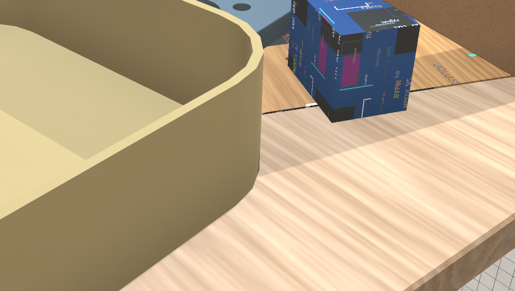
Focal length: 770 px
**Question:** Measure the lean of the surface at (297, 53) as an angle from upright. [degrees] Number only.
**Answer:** 0

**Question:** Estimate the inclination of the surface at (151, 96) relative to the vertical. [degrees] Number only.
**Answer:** 90

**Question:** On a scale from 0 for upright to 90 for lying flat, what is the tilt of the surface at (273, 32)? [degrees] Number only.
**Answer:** 0

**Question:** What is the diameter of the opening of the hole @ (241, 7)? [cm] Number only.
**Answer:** 1.3

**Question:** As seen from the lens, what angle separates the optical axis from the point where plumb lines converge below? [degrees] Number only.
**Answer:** 55

